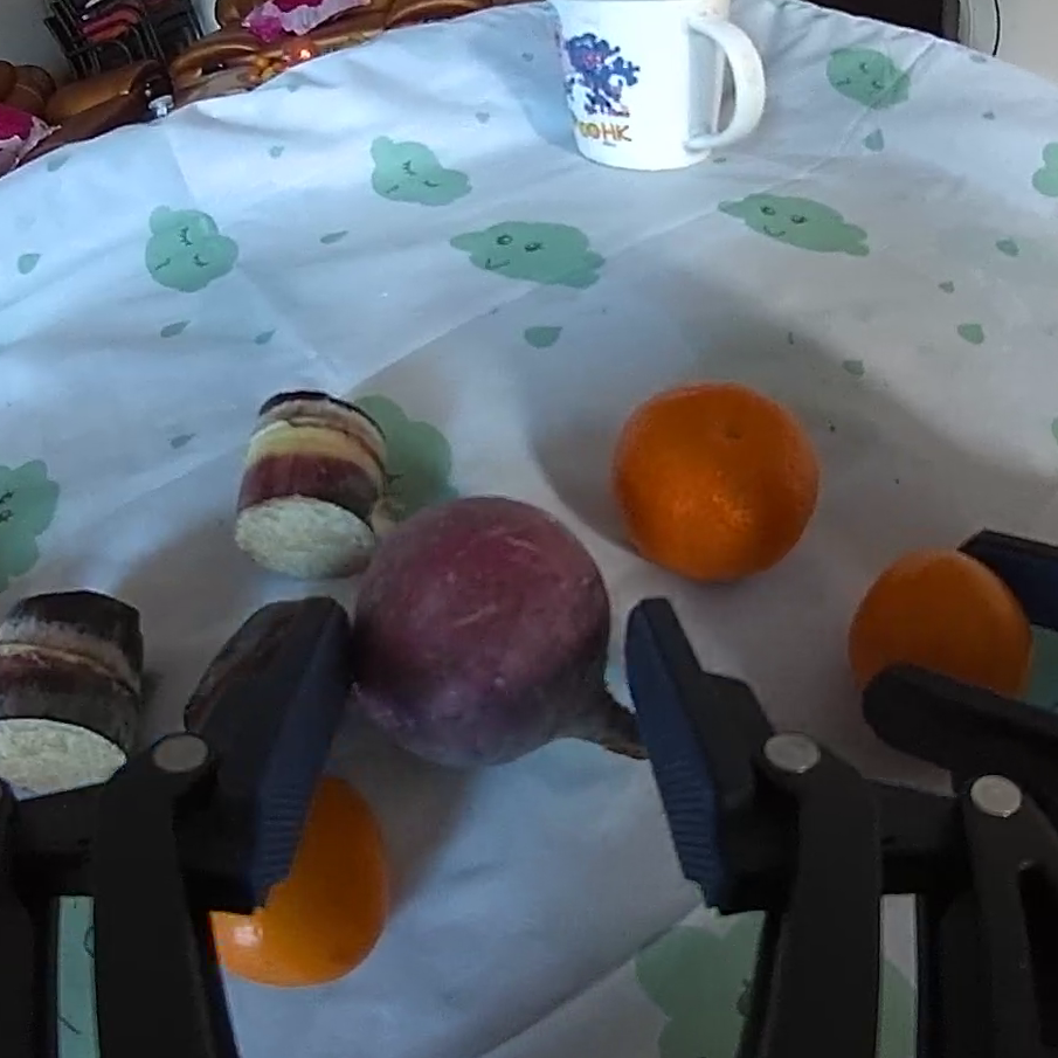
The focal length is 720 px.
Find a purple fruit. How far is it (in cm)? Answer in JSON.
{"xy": [483, 609], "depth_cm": 10.5}
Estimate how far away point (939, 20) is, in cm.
99.5
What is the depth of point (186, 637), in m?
0.165
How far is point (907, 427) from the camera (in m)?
0.184
